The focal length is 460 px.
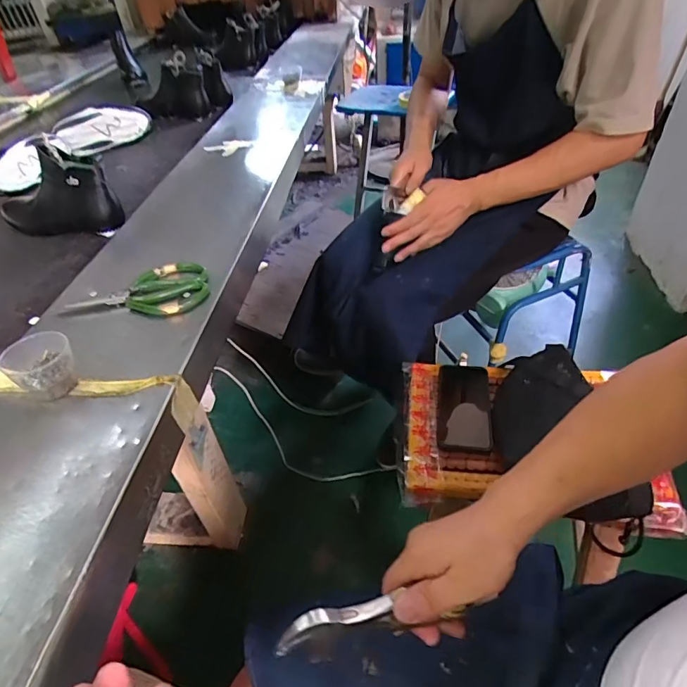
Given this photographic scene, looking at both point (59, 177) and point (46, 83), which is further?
point (46, 83)

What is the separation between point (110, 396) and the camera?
474 millimetres

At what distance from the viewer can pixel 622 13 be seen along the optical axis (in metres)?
0.62

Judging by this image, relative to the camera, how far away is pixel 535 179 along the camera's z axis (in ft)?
2.50

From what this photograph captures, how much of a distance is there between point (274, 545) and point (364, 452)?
290 mm

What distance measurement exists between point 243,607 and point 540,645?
29.53 inches

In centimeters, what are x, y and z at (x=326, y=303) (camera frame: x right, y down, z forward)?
(-3.2, -7.5, 85.4)

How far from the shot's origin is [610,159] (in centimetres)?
72.3

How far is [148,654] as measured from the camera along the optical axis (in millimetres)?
882

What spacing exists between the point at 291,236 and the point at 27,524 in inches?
56.62

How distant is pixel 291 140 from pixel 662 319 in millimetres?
1186

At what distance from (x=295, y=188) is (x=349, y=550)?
1.68m

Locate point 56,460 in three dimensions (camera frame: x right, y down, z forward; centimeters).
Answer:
(-26.2, 10.7, 42.1)

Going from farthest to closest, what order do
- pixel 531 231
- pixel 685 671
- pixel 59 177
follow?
pixel 531 231, pixel 59 177, pixel 685 671

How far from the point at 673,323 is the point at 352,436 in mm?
992

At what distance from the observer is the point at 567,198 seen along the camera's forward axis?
82.8 centimetres

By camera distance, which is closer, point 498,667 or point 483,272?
point 498,667

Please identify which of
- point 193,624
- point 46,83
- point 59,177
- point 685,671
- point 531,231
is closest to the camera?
point 685,671

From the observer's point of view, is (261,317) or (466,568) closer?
(466,568)

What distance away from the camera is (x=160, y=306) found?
0.58 meters

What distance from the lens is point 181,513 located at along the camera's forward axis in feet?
3.33

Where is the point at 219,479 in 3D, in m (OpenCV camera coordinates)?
(-0.237, 0.262, 0.886)

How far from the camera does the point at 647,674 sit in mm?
284
